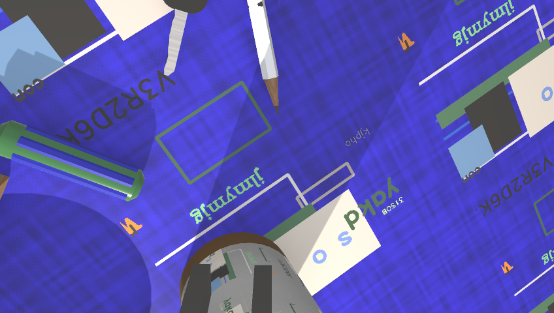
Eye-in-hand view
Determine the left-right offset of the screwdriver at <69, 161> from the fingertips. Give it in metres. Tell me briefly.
0.081 meters to the left to line up with the screwdriver at <69, 161>.
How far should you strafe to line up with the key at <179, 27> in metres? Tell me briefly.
Roughly 0.033 meters to the left for the key at <179, 27>.
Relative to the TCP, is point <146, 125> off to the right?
Nope.
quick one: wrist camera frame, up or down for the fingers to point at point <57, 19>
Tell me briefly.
Up, toward point <57, 19>.
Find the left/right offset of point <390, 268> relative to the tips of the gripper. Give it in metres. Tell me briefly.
Something like 0.090 meters to the right.
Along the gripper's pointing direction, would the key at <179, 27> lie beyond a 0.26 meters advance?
Nope.
